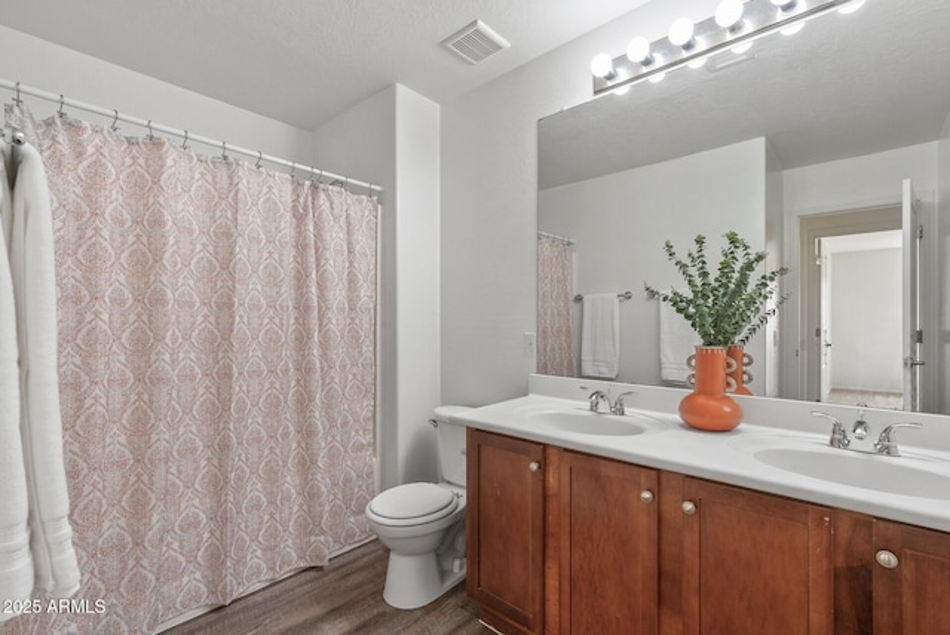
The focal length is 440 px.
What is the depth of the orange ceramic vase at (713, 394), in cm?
147.0
